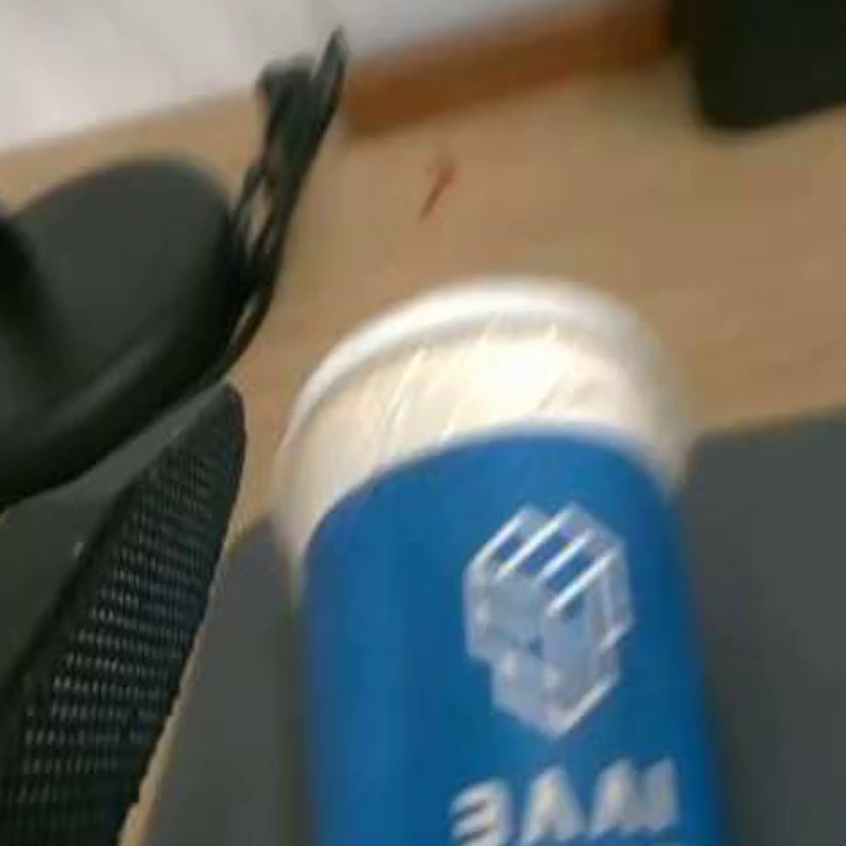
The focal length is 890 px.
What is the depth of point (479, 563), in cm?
15.8
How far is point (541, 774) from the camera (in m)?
0.14
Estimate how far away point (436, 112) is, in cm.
42.9
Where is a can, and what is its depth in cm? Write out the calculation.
Location: (485, 452)
Edges: (300, 636), (687, 598)
Apparent size = sqrt((687 - 300)**2 + (636 - 598)**2) = 389 px
Actual size ~ 7.8 cm
Depth = focal length * actual size / apparent size = 890 * 7.8 / 389 = 17.8 cm
